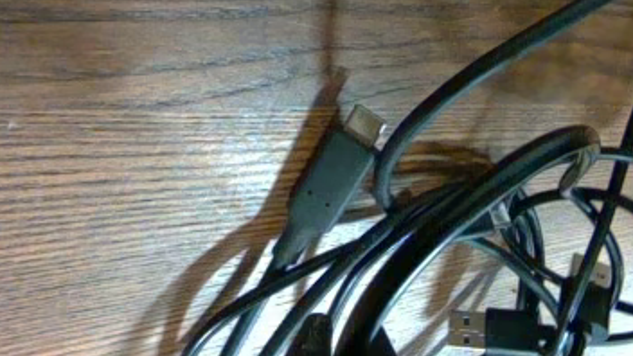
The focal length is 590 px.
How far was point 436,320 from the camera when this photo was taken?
203mm

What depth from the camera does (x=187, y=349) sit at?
145mm

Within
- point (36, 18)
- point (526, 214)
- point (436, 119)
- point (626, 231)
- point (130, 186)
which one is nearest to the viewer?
point (36, 18)

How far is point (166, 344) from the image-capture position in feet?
0.47

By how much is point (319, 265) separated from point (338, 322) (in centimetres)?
2.4

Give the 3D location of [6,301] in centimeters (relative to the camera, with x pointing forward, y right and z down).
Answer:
(11.6, -5.9, 2.3)

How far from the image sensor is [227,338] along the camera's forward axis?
0.15 m

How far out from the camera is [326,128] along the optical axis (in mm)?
132

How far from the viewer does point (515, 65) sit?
0.503 feet

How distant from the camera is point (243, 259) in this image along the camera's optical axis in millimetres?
141

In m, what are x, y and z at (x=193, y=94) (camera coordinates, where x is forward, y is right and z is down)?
(0.112, -0.023, -0.016)

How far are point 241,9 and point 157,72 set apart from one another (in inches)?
0.75

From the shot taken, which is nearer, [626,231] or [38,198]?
[38,198]

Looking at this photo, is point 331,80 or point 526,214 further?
point 526,214

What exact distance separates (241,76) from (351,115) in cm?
3.0

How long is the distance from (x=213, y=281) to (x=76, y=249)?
0.03 meters

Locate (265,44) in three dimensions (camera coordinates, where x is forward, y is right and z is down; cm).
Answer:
(11.4, -1.0, -2.6)

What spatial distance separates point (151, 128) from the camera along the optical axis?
11.1 centimetres

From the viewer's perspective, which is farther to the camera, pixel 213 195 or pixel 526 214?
pixel 526 214

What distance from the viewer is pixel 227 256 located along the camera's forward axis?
138mm

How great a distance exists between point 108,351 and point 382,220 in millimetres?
71

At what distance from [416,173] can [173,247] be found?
65mm

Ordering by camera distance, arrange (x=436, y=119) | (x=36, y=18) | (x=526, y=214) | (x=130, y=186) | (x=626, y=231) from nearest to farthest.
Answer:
(x=36, y=18)
(x=130, y=186)
(x=436, y=119)
(x=526, y=214)
(x=626, y=231)
